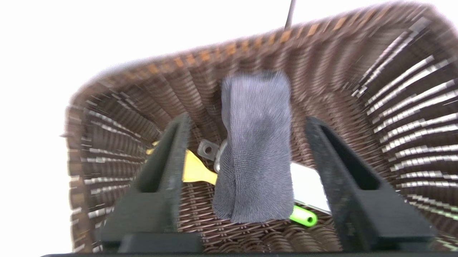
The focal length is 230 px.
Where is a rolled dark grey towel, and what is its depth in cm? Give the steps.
Location: (256, 150)
Opposite edges: (249, 74), (254, 222)
Span in the image = √((254 − 249)² + (222 − 74)²) = 148 px
True span ≈ 13.4 cm
Depth = focal length × true span / span in the image = 230 × 13.4 / 148 = 20.8 cm
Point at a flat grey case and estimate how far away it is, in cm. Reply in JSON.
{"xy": [309, 186], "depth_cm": 23.5}
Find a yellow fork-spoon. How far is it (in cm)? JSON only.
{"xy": [195, 171], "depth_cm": 23.8}
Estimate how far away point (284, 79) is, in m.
0.22
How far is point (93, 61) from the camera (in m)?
0.18
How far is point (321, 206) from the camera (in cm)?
23.2
